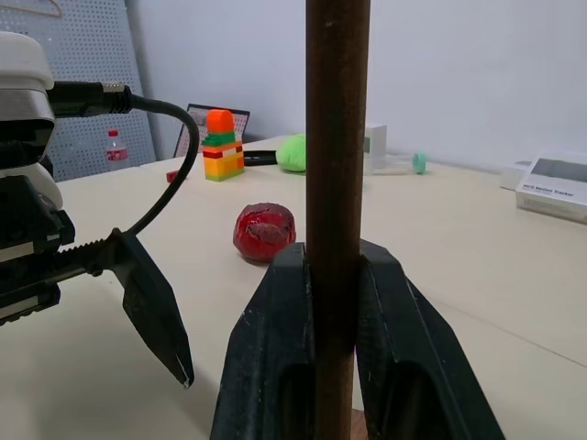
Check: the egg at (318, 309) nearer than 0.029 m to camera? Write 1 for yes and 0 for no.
The camera can't see the egg from here.
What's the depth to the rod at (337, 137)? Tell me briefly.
Maybe 0.073 m.
